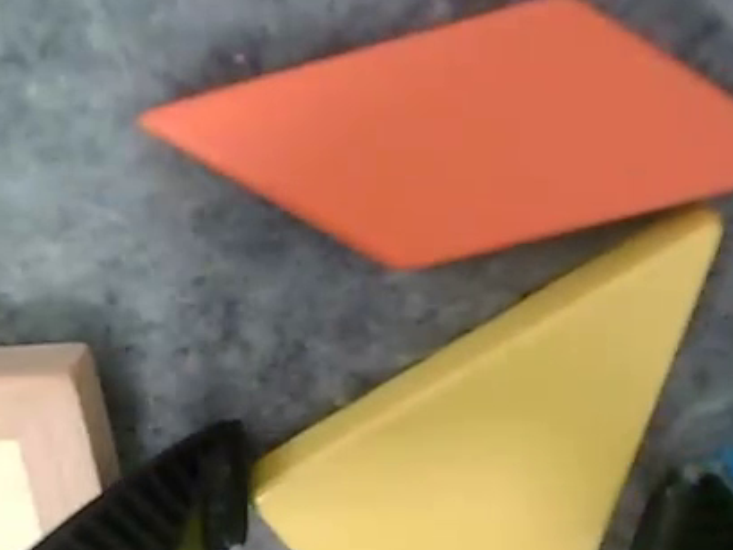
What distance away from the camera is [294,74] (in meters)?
0.090

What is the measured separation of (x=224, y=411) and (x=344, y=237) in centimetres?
3.4

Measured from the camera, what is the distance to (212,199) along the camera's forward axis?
0.102m

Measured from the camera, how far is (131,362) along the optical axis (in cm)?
11.0

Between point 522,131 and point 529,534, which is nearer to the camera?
point 522,131

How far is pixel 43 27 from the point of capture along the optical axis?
0.309 feet

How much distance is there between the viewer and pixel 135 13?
94 mm

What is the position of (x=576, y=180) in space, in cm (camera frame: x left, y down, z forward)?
(-2.3, -1.1, 9.3)

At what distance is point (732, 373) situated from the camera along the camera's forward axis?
0.113 m

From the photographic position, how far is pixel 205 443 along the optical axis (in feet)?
0.351

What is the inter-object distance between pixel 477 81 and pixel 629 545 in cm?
7.4

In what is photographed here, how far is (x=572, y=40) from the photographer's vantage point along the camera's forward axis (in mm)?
90

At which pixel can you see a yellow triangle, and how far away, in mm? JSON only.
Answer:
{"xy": [506, 463], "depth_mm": 109}

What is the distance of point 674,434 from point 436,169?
0.177 ft

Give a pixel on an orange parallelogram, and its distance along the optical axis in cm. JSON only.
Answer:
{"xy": [488, 131], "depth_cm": 9.2}

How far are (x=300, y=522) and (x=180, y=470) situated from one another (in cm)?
1.9

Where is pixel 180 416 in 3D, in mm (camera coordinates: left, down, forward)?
(27, 20, 113)

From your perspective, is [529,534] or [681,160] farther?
[529,534]
